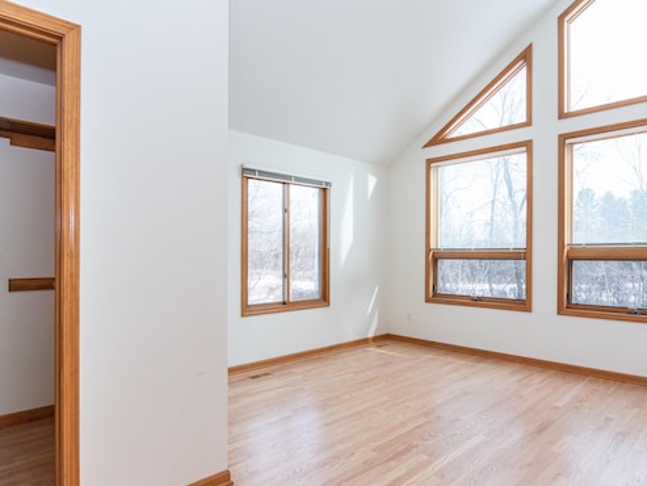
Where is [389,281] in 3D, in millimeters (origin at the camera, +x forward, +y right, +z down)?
(5814, 881, 528)

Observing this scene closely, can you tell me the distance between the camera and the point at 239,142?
4.15m

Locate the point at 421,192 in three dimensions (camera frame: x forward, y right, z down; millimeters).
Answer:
(5474, 1241, -639)

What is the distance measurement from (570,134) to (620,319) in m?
1.81

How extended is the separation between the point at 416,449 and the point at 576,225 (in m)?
2.96

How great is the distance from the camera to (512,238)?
4.76m

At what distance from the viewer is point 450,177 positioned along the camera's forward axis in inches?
209

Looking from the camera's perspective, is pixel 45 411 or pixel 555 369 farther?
pixel 555 369

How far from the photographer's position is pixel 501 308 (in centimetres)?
473

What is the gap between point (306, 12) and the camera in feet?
10.6

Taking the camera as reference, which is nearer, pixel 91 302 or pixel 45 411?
pixel 91 302

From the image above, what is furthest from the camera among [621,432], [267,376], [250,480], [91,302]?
[267,376]

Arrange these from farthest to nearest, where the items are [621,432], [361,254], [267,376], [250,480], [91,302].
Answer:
[361,254] → [267,376] → [621,432] → [250,480] → [91,302]

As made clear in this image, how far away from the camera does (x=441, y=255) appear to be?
17.5 ft

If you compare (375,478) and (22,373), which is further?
(22,373)

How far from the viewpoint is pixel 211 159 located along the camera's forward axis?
6.93 feet

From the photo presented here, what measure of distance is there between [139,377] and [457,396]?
263 cm

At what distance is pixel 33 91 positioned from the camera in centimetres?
298

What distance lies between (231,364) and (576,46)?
182 inches

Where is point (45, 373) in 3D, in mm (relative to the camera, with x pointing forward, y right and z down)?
(3036, -2051, 962)

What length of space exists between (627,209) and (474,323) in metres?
1.87

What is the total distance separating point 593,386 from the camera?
12.5ft

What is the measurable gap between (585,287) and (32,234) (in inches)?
192
